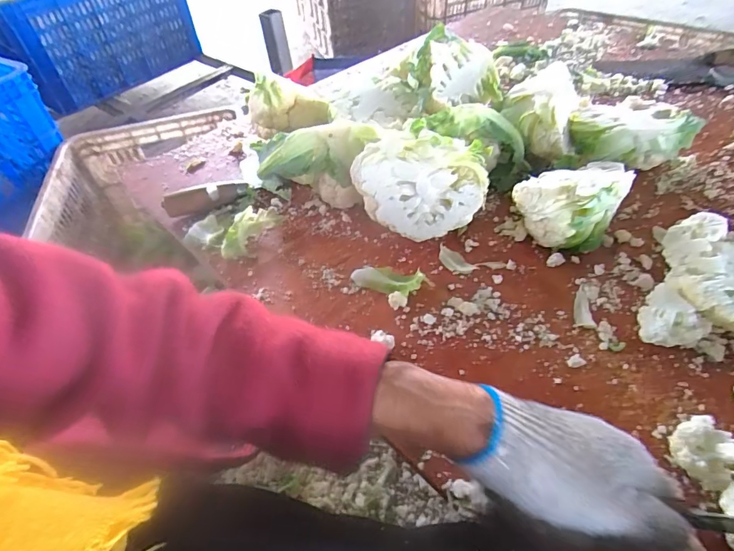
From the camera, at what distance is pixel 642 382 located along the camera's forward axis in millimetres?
352

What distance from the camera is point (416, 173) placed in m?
0.430

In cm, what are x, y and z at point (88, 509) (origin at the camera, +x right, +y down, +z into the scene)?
(-9.8, 8.3, 15.7)

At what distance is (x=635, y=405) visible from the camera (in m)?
0.340

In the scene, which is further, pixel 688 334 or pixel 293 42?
pixel 293 42

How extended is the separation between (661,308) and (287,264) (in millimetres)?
340

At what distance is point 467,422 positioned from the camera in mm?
243

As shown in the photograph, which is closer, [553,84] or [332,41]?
[553,84]

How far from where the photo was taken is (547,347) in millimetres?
378

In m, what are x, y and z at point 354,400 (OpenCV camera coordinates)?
(-0.007, 0.073, 0.261)

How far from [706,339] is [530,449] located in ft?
0.782

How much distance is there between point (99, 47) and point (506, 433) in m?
1.419

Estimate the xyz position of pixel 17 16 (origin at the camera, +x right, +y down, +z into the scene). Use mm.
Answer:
(-825, -612, 1054)

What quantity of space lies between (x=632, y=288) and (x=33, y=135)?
956mm

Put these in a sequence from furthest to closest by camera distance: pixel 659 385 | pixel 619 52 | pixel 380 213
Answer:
pixel 619 52 > pixel 380 213 > pixel 659 385

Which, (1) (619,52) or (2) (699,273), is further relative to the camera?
(1) (619,52)

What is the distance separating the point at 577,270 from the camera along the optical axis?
431mm

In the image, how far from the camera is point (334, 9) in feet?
4.756

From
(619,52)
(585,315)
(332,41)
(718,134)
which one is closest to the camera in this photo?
(585,315)

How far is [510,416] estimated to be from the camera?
245 mm

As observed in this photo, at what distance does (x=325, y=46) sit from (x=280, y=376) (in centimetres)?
152.9

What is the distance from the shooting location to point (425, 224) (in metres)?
0.447

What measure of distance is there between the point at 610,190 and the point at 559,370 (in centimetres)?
15.8
